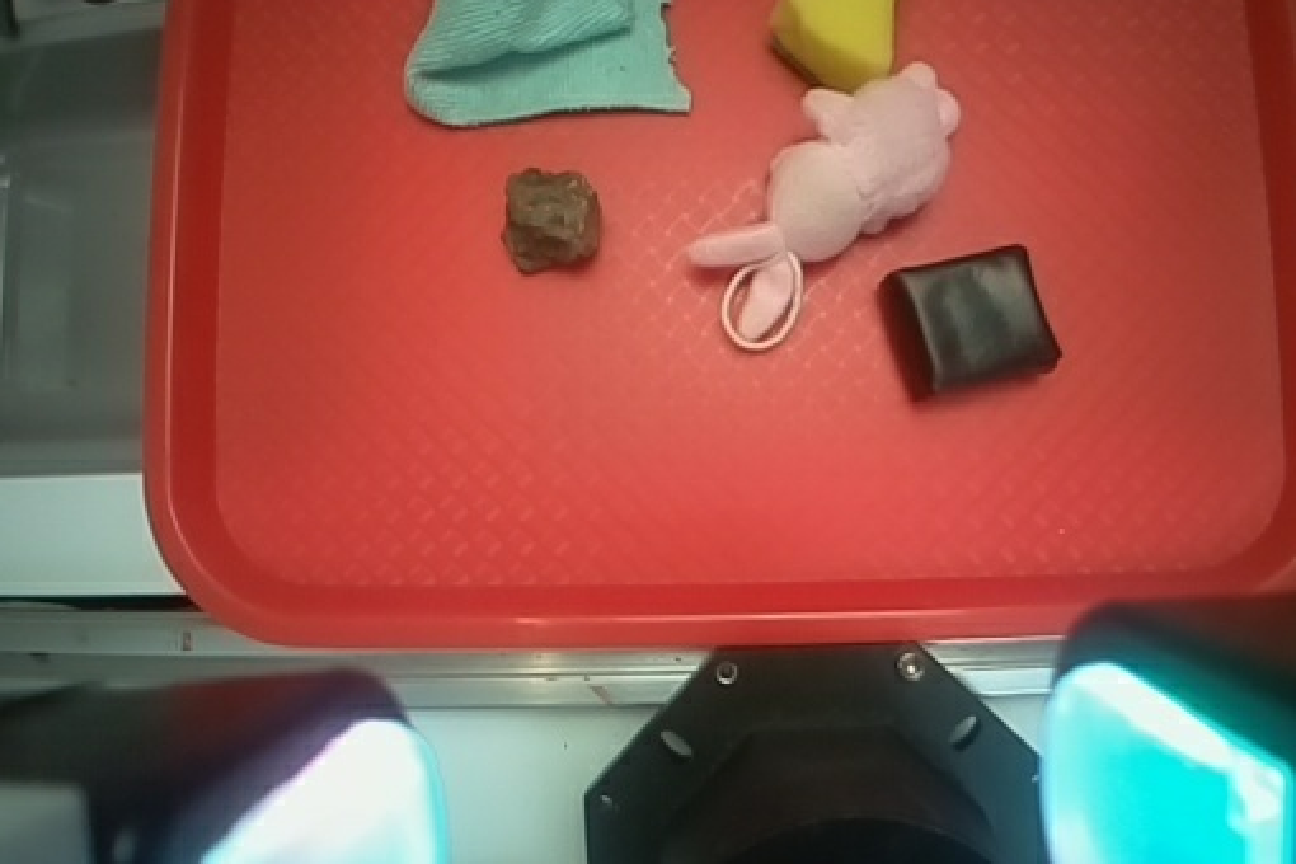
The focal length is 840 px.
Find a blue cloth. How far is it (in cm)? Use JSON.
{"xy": [545, 19], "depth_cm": 27.7}
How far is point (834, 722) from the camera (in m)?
0.268
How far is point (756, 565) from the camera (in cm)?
28.3
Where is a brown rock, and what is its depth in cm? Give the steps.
Pixel: (552, 219)
Edge pixels: (551, 171), (551, 270)
Span in the image = 270 - 171 = 99 px
Real span ≈ 3.2 cm
Depth = focal length * real span / span in the image = 840 * 3.2 / 99 = 27.2 cm
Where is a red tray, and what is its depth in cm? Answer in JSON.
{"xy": [740, 550], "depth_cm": 28.3}
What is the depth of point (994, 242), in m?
0.289
